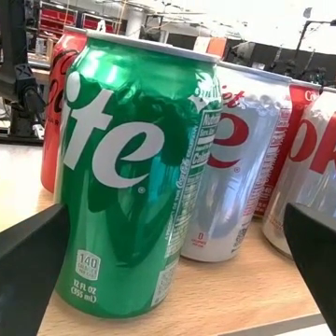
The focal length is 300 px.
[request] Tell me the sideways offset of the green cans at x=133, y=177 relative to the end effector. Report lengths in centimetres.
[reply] Looks like 1.6 centimetres left.
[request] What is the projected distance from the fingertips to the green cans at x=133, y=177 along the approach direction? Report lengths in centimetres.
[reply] Looks like 0.8 centimetres.
